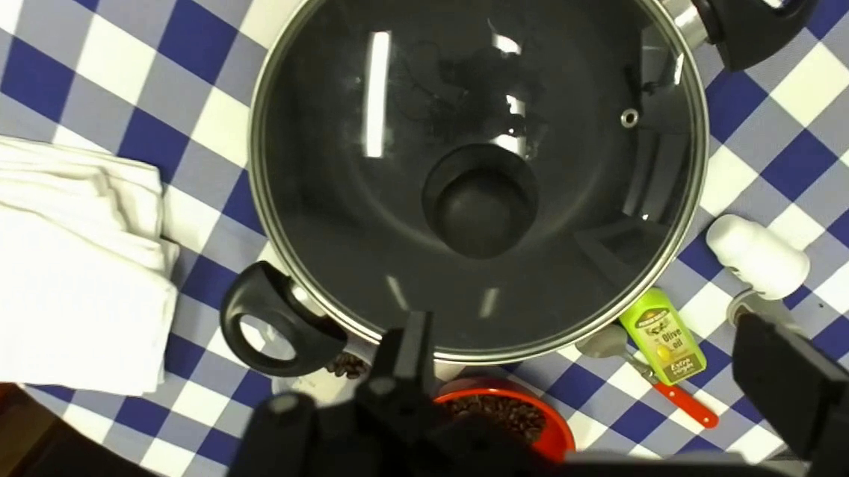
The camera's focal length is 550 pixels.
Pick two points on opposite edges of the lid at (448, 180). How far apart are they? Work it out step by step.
Physical span ≈ 24.9 cm
Edges: (252, 180), (700, 180)
Span in the image = 700 - 252 = 448 px
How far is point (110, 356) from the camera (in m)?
0.444
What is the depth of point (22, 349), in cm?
43.7
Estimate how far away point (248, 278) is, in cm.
34.3
